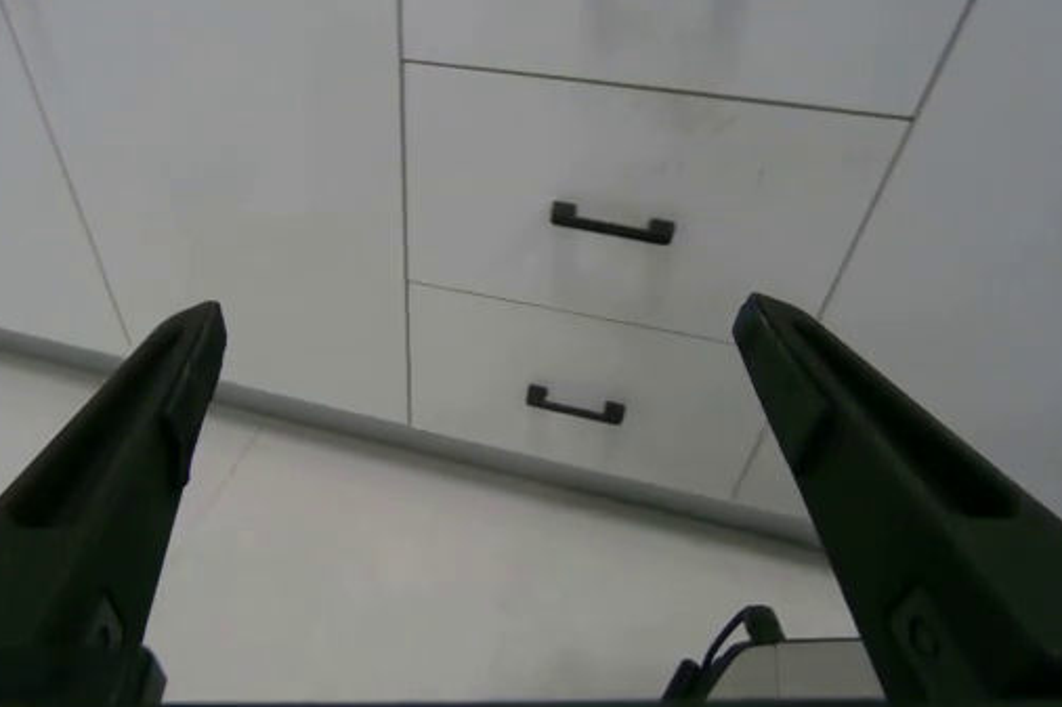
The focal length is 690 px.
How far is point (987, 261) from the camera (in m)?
0.516
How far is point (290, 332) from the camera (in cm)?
77.6
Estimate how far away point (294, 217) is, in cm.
67.3
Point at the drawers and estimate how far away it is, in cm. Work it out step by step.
Pixel: (649, 208)
Edge pixels: (409, 183), (851, 236)
Size in the image = √((851 − 409)² + (236 − 183)²) = 445 px
Actual size ≈ 36.2 cm
Depth = focal length × actual size ÷ size in the image = 690 × 36.2 ÷ 445 = 56.1 cm
